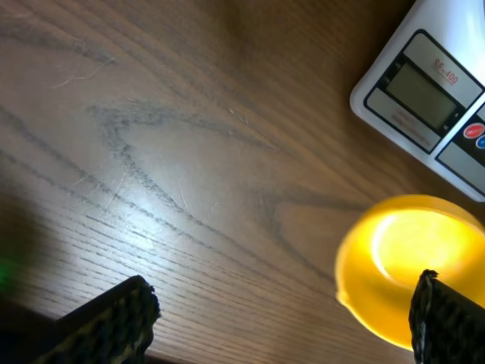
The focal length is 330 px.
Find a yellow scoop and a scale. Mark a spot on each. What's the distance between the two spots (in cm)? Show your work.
Yellow scoop: at (415, 234), depth ~ 14.1 cm
Scale: at (451, 94), depth ~ 21.5 cm
Difference in the image plane ~ 9.6 cm
Depth difference = 21.5 - 14.1 = 7.4 cm
Straight-line distance = sqrt(difference in the image plane**2 + depth difference**2) = sqrt(9.6**2 + 7.4**2) = 12.1 cm
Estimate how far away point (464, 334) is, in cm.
7.2
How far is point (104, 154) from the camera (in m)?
0.20
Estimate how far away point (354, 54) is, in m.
0.21
